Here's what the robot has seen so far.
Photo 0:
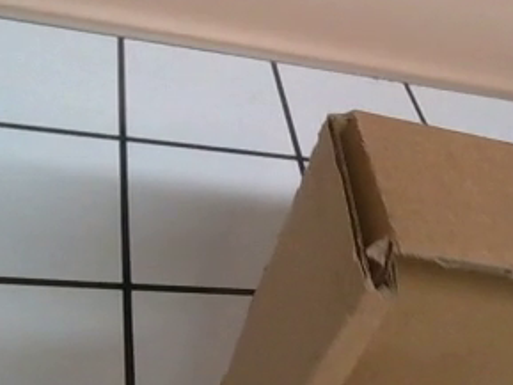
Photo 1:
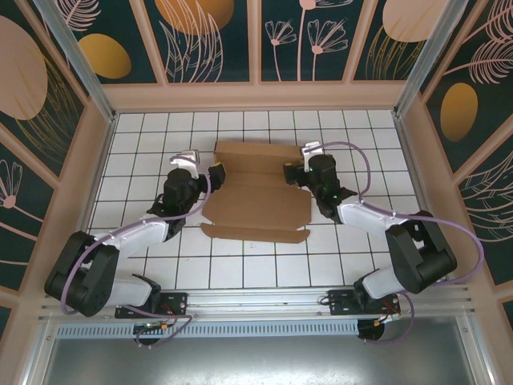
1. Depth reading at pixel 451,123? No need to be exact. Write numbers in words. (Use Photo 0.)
Four hundred seventy-eight millimetres
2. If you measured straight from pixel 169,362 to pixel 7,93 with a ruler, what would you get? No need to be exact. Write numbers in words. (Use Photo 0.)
One hundred eighty-one millimetres
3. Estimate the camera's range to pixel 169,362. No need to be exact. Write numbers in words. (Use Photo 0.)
Two hundred eighty-four millimetres
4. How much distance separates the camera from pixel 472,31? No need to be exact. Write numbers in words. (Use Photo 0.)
Five hundred twenty-six millimetres
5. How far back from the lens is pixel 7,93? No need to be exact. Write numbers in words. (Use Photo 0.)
Three hundred eighty-one millimetres
